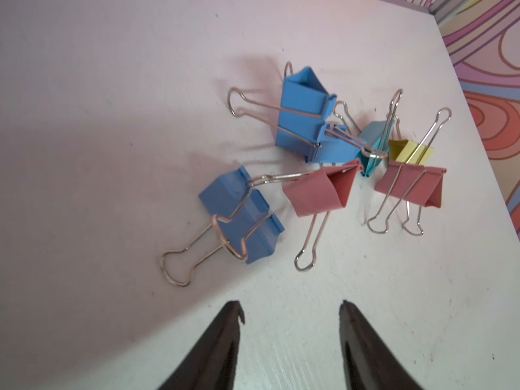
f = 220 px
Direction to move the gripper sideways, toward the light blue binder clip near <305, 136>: right.
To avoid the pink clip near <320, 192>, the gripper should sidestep left.
